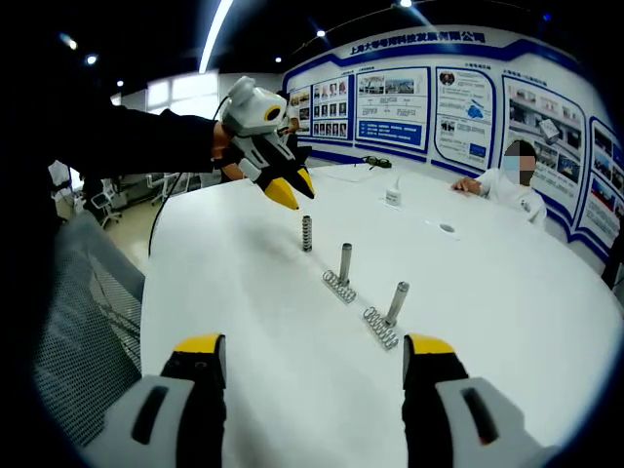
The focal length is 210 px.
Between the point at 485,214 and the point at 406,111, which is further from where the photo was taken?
the point at 406,111

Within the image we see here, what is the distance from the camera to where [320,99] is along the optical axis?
9.651ft

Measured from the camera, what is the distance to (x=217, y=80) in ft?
9.25

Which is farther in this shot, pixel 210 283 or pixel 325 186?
pixel 325 186

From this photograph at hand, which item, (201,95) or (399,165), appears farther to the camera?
(201,95)

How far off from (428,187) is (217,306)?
819 mm

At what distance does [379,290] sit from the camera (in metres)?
0.25

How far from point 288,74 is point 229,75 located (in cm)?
126.9

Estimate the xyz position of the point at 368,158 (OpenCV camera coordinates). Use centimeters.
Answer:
(29.3, -46.6, 107.4)

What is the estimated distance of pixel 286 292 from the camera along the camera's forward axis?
0.815ft

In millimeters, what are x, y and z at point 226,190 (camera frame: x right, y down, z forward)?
(-301, -169, 632)

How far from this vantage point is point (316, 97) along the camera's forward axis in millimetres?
2985

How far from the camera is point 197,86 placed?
264.3 cm

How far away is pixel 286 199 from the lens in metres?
0.26

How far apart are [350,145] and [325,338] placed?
120.96 inches

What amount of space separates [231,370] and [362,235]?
1.012ft

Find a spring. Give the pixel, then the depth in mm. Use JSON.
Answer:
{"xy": [338, 286], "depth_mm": 260}

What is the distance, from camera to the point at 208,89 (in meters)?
2.81
